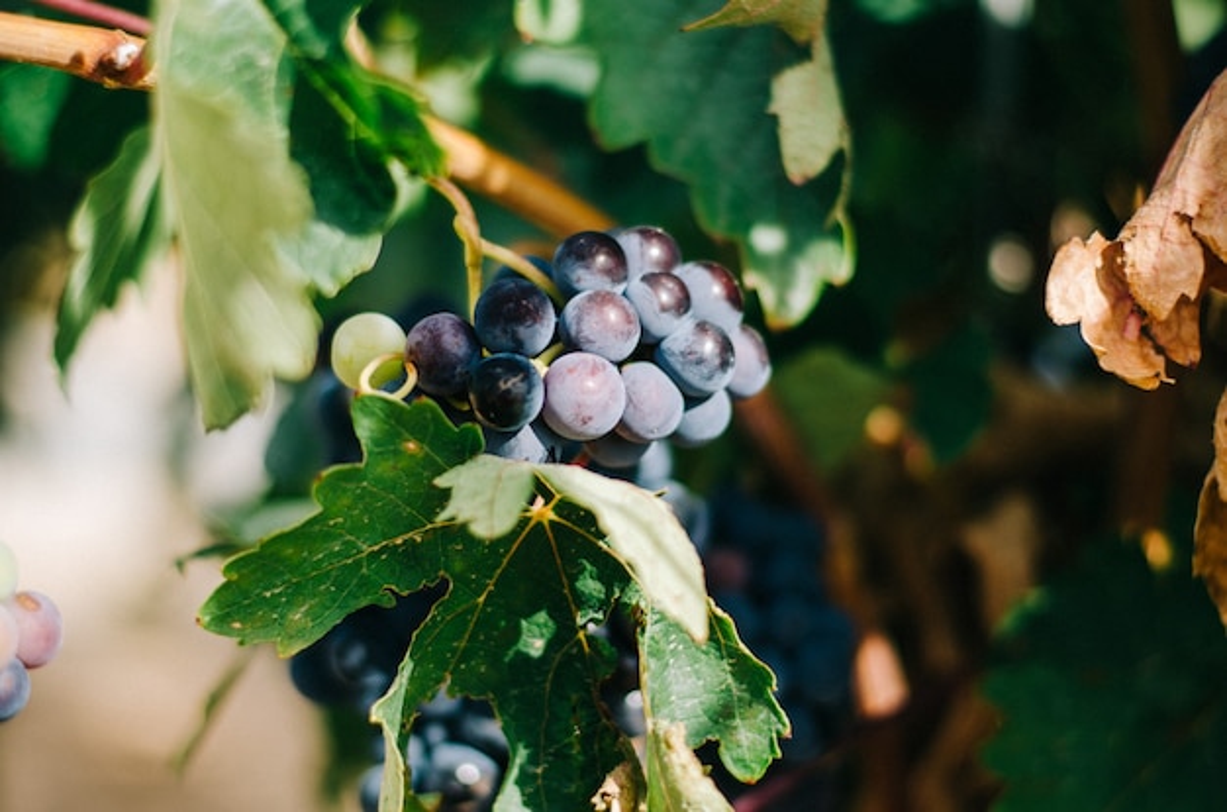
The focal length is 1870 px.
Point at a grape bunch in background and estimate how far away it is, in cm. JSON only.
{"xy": [579, 352], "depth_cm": 33.9}
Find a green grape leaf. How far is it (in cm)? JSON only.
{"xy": [502, 605], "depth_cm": 34.1}
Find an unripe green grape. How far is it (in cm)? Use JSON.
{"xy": [367, 350], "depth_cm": 34.2}
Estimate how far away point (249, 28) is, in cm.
35.3
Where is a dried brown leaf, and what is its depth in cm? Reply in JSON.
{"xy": [1104, 308], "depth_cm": 33.3}
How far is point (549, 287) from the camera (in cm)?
35.1
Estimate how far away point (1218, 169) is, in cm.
33.1
